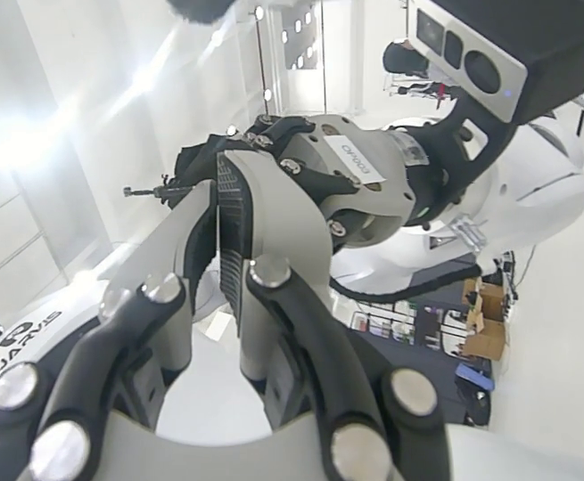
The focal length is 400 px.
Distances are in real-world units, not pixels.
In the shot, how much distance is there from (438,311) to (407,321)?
0.30 meters

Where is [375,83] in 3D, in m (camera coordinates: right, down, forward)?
(1.347, -2.651, 6.603)

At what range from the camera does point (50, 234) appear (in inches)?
195.72

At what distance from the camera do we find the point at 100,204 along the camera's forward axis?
201.87 inches

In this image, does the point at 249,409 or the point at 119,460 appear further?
the point at 249,409

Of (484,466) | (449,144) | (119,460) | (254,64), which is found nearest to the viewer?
(119,460)

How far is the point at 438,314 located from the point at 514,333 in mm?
605

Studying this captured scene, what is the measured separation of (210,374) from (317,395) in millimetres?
320

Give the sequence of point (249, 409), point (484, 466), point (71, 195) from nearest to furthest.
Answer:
1. point (484, 466)
2. point (249, 409)
3. point (71, 195)

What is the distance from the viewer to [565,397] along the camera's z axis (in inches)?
111.01

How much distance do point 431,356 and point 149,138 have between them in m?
4.44

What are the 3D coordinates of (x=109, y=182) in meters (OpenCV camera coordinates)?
(-2.566, -0.819, 5.144)

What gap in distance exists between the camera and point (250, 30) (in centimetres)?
682.4

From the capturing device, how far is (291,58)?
7.06 m

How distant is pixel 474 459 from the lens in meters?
0.32

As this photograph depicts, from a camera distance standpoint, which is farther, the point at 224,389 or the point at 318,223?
the point at 224,389

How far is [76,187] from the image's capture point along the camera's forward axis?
495.9cm

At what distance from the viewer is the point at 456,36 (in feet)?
0.52

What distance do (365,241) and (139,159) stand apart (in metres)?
5.88

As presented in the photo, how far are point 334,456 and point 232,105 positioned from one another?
291.11 inches

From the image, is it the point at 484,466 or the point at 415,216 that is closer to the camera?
the point at 415,216

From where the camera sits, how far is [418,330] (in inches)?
171.84

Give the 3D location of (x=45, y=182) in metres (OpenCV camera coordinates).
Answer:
(-3.297, -0.765, 4.730)
